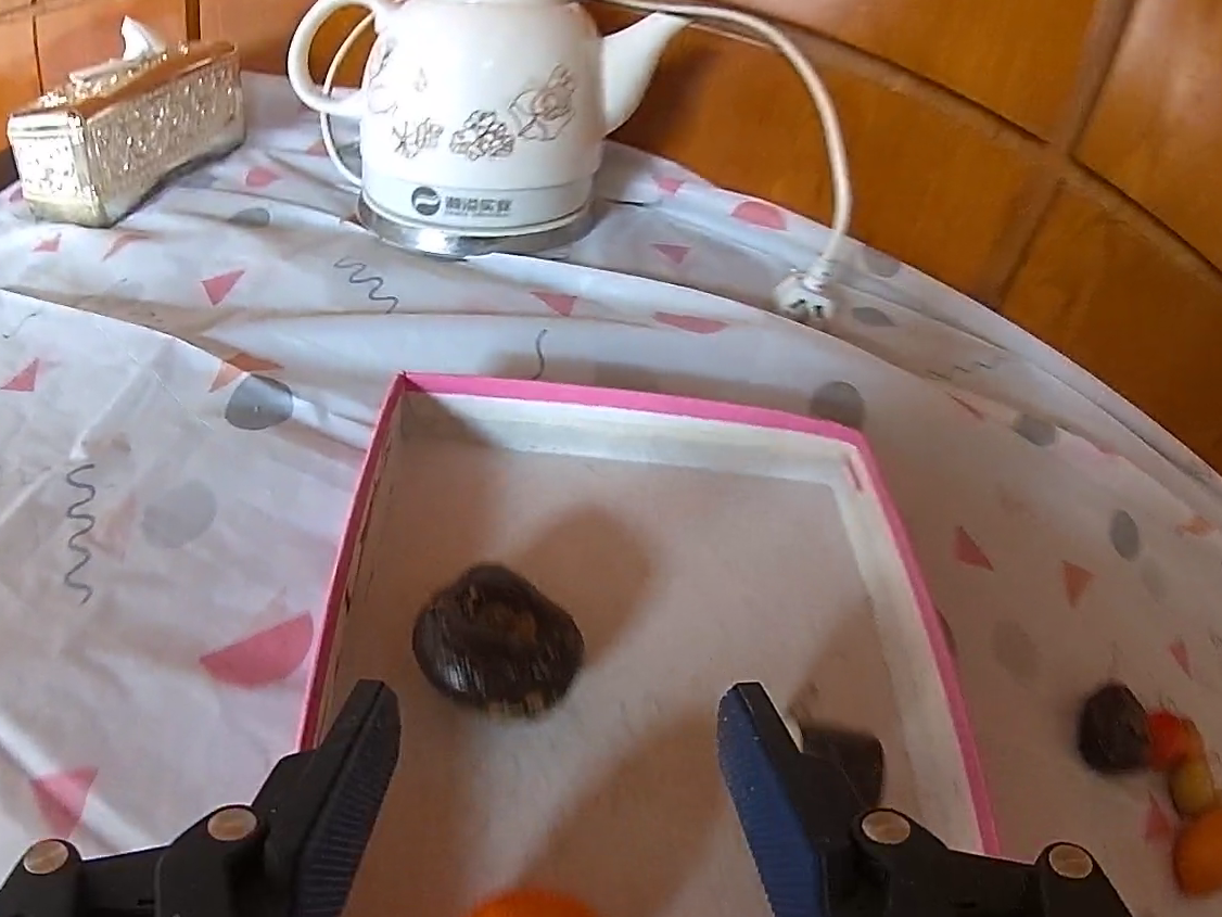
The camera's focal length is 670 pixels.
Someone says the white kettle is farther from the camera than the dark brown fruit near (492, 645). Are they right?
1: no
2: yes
2

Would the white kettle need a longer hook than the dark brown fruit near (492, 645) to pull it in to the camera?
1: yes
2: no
1

